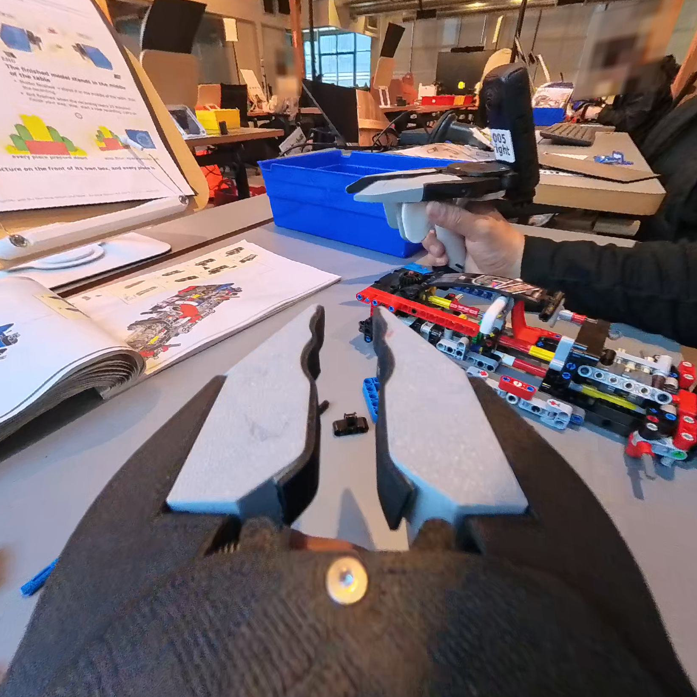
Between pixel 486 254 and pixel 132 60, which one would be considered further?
pixel 132 60

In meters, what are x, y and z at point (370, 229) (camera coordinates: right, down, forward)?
(0.031, -0.170, 0.485)

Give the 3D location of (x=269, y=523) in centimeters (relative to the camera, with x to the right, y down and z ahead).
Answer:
(-1.4, 3.1, 6.1)

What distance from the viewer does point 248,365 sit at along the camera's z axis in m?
0.10

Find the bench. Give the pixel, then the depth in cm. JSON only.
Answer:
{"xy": [223, 606], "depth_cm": 4.8}

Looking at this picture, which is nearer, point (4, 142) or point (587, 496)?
point (587, 496)

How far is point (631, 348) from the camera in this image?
304 millimetres

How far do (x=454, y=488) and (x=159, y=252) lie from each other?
1.783 ft

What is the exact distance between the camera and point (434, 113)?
4218 mm

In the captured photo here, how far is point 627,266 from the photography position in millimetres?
317

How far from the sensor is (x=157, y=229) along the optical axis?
59.4cm

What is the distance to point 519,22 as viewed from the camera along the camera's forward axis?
11.440 feet

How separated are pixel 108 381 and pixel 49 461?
6.0 centimetres

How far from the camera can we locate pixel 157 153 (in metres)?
0.46

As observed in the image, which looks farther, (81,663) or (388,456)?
(388,456)

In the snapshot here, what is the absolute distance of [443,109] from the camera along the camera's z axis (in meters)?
4.19

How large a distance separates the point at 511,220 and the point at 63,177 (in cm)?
67.3

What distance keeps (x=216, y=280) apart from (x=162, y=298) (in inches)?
2.75
